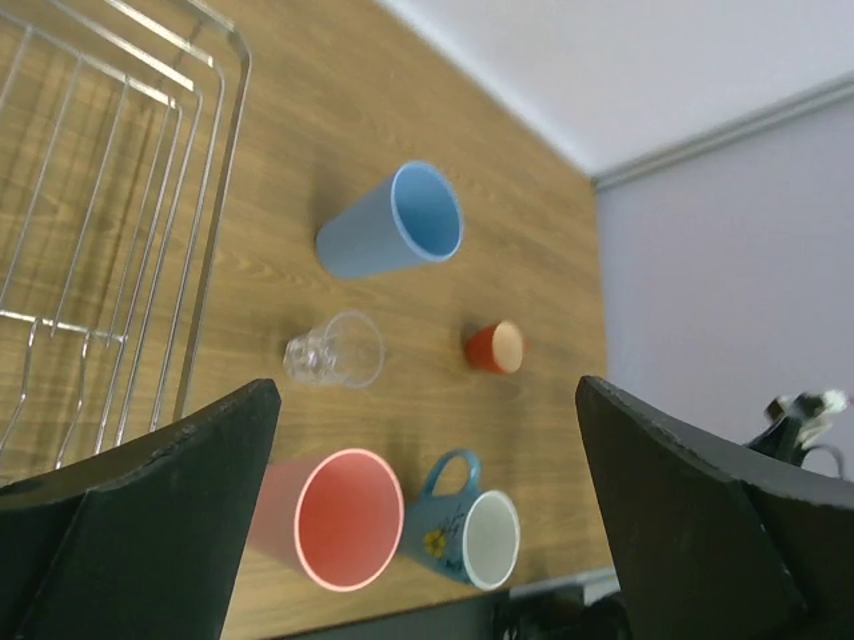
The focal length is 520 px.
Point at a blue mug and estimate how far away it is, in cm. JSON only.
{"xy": [461, 534], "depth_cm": 44.8}
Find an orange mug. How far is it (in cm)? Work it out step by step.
Location: (497, 347)
Edges: (469, 361), (523, 340)
Size in pixels = sqrt((523 - 469)^2 + (361 - 340)^2) = 58 px
Actual size ≈ 7.2 cm
Depth = focal length * actual size / size in pixels = 520 * 7.2 / 58 = 64.6 cm
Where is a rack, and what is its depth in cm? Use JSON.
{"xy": [123, 103], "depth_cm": 40.6}
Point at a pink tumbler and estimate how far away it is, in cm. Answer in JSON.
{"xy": [327, 519], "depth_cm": 40.1}
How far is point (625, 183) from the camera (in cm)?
105.2
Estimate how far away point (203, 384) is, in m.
0.41
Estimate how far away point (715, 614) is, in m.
0.08
